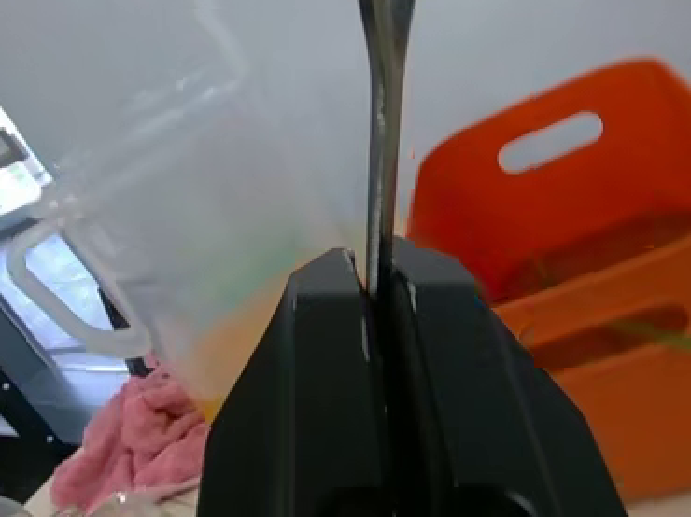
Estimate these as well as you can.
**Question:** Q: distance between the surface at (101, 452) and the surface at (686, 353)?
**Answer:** About 51.6 centimeters.

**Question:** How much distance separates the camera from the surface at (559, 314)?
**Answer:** Roughly 32.3 centimeters.

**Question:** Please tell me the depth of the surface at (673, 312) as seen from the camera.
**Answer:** Close to 32.8 centimeters.

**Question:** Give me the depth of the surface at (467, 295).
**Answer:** It's about 7.7 centimeters away.

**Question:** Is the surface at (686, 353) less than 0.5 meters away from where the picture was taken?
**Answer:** yes

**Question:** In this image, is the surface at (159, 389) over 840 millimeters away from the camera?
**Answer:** no

